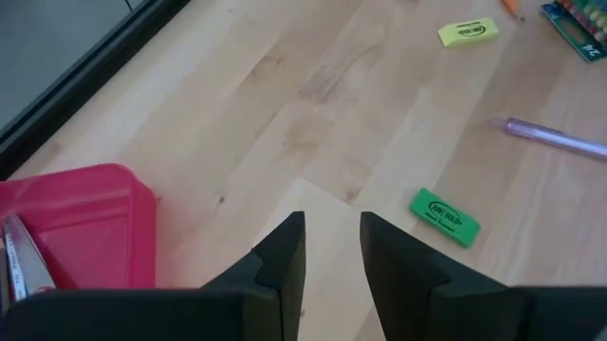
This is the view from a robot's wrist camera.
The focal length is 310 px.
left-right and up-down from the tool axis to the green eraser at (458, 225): Right by 10 centimeters, then down by 5 centimeters
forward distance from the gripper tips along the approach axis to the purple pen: 14 centimeters
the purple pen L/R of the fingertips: Right
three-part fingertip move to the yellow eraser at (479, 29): Right by 15 centimeters, then up by 8 centimeters, then forward by 21 centimeters
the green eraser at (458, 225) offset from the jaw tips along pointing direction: 9 centimeters
